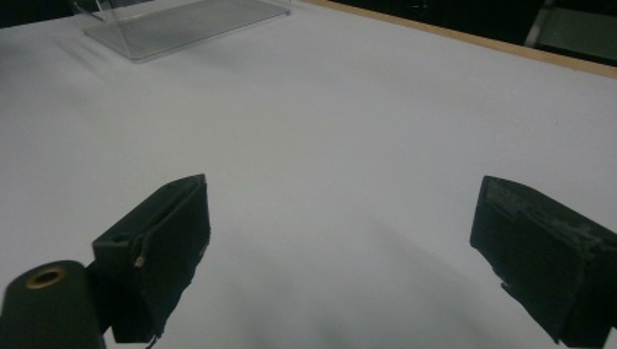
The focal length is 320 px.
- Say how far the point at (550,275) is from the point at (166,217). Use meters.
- 0.083 meters.
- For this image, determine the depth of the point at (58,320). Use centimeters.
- 4.9 centimeters.
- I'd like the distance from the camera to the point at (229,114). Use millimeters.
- 272 millimeters.
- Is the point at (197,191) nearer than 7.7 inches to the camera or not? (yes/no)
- Yes.
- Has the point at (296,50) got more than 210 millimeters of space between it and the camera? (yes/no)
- Yes.
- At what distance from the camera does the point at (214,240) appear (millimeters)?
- 175 millimeters.
